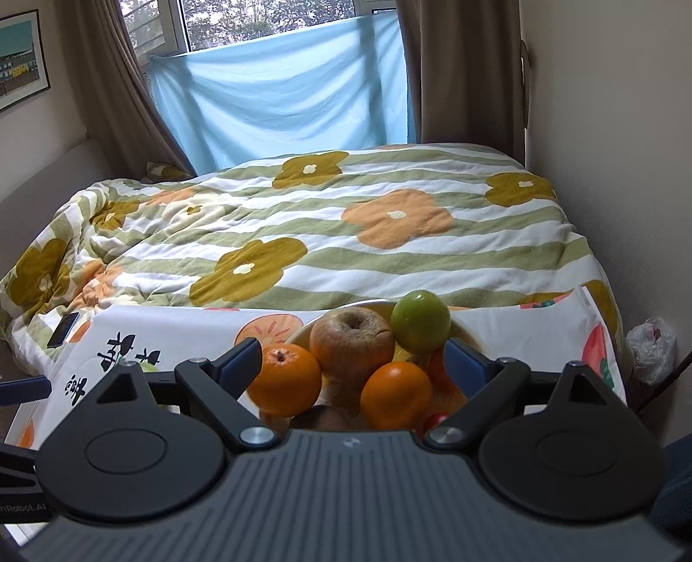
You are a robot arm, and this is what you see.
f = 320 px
> Hey, how wide's the green fruit @ (421, 320) (m)? Answer in a sentence.
To fit around the green fruit @ (421, 320), the fingers should spread 0.05 meters.
> Find the depth of the apple @ (351, 342). Give it in m. Answer in a sentence.
The distance from the camera to the apple @ (351, 342) comes out to 0.24 meters.
> How far does the camera sit from the green fruit @ (421, 320) (m)? Answer in a sentence.
In camera coordinates, the green fruit @ (421, 320) has a depth of 0.26 meters.
> How much distance lies between the apple @ (351, 342) and the green fruit @ (421, 320), point to point (m)? Answer in a sentence.
The actual distance between the apple @ (351, 342) and the green fruit @ (421, 320) is close to 0.06 meters.
